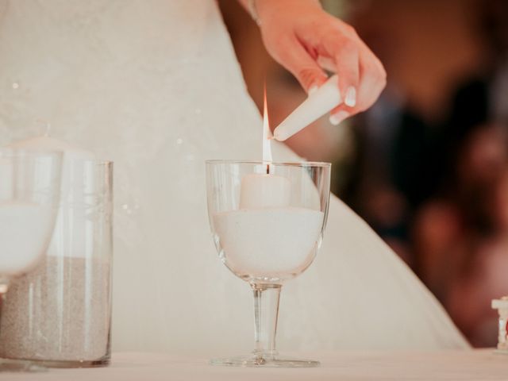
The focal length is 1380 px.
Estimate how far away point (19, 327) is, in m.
0.924
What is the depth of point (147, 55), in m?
1.353
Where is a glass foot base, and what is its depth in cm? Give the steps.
Pixel: (263, 361)
Opposite edges: (209, 360), (319, 363)
Span in the image = √((319 - 209)² + (363 - 360)²) = 110 px
Actual span ≈ 7.7 cm
Distance = focal length · actual span / span in the image = 1380 · 7.7 / 110 = 96.6 cm
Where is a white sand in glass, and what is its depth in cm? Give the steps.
Pixel: (268, 240)
Opposite edges: (219, 243), (320, 237)
Span in the image = √((320 - 219)² + (243 - 237)²) = 101 px
Actual span ≈ 7.0 cm
Distance = focal length · actual span / span in the image = 1380 · 7.0 / 101 = 95.6 cm
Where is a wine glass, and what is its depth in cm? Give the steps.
Pixel: (267, 236)
Opposite edges: (265, 365), (268, 163)
Span in the image = √((268 - 265)² + (365 - 163)²) = 202 px
Actual span ≈ 14.2 cm
Distance = focal length · actual span / span in the image = 1380 · 14.2 / 202 = 97.0 cm
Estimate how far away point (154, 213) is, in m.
1.310
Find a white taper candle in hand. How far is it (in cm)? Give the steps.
Pixel: (310, 109)
Opposite edges: (275, 138), (338, 86)
Span in the image = √((338 - 275)² + (138 - 86)²) = 82 px
Actual span ≈ 6.5 cm
Distance = focal length · actual span / span in the image = 1380 · 6.5 / 82 = 109.4 cm
